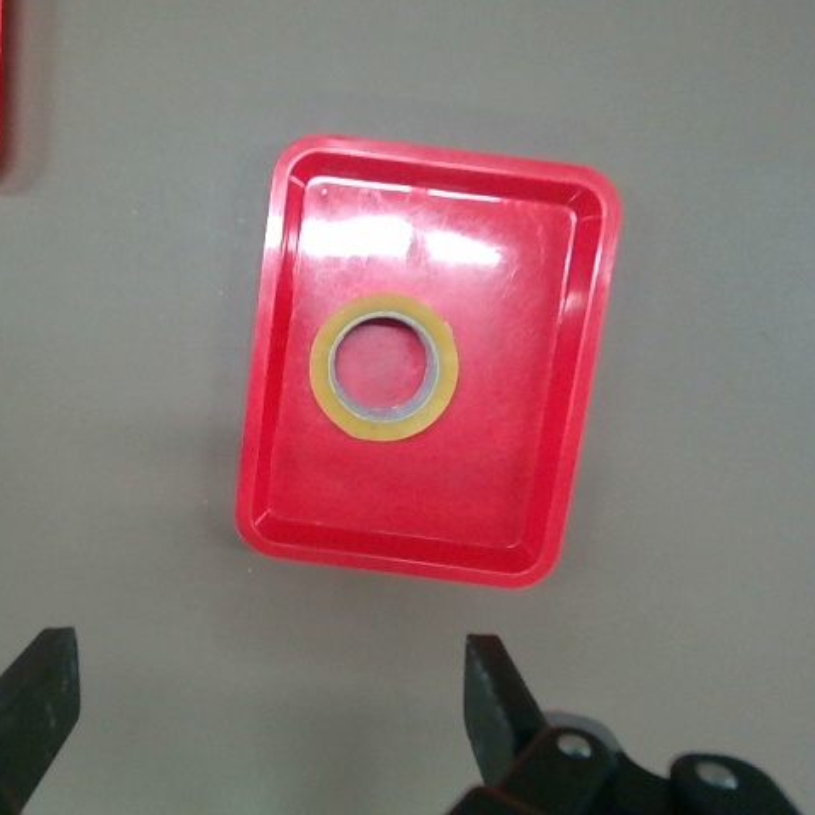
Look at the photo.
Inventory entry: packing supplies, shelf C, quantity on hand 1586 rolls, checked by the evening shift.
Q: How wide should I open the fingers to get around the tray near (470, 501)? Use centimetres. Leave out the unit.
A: 26.4
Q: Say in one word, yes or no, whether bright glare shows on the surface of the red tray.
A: Yes
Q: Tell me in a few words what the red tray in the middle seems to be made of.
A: Glossy red plastic
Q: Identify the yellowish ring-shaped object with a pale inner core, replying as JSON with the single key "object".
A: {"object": "roll of tape"}
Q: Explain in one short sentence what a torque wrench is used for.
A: A torque wrench is used to tighten a fastener to a specific torque.
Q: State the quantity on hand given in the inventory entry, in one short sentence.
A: The quantity on hand is 1586 rolls.
